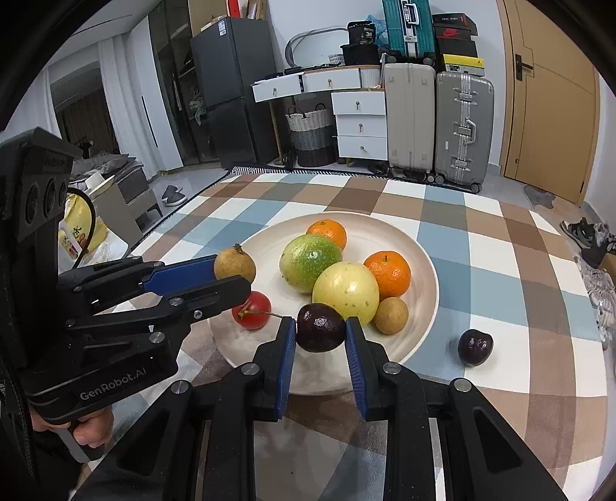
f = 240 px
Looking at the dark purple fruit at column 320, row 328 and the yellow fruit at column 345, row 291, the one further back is the yellow fruit.
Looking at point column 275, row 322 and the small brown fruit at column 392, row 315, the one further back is point column 275, row 322.
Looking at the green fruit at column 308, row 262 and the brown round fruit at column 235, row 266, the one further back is the green fruit.
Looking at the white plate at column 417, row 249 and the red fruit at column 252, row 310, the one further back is the white plate.
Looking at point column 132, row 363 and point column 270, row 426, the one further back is point column 270, row 426.
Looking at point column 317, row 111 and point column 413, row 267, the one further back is point column 317, row 111.
